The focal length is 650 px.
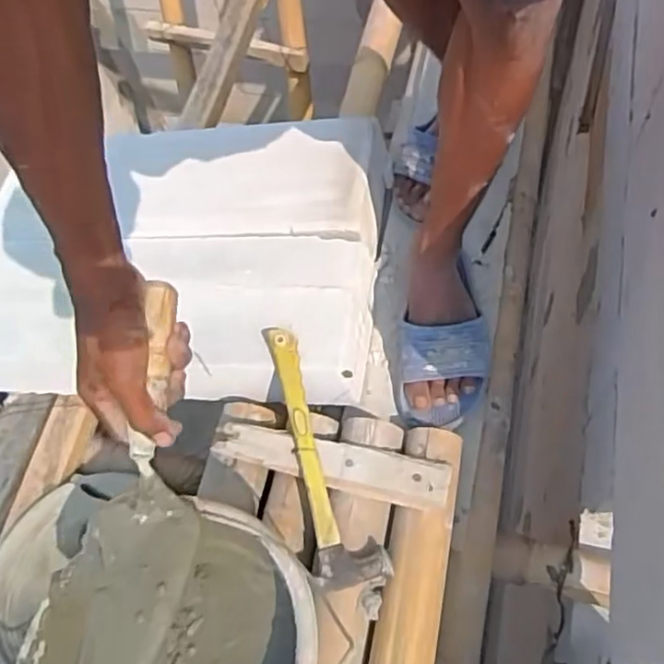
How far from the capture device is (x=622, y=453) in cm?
63.6

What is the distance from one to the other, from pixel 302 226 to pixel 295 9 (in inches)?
41.80

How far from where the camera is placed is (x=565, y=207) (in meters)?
1.61

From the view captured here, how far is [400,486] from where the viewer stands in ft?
2.23

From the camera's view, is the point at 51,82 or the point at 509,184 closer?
the point at 51,82

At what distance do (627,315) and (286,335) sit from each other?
15.03 inches

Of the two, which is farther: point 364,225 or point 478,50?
point 364,225

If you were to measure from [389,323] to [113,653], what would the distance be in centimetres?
50.0

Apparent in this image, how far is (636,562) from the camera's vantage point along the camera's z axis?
53.7 cm

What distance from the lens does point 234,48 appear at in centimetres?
121.7

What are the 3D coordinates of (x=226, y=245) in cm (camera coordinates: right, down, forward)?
(-13.4, -11.1, 84.8)

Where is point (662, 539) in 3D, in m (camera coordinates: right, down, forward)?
(0.248, 0.156, 0.466)

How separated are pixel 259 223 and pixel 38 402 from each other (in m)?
0.41

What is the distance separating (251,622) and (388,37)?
3.070 ft

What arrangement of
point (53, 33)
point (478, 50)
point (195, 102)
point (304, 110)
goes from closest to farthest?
point (53, 33)
point (478, 50)
point (195, 102)
point (304, 110)

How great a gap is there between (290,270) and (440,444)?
0.28m

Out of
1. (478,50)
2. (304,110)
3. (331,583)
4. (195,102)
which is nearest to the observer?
(478,50)

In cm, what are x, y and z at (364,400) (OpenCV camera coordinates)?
(4.2, 8.6, 81.3)

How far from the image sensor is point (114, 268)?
48.0cm

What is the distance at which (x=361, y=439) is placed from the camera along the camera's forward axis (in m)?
0.72

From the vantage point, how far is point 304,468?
69.1cm

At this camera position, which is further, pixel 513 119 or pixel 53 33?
pixel 513 119

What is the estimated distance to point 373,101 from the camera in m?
1.10
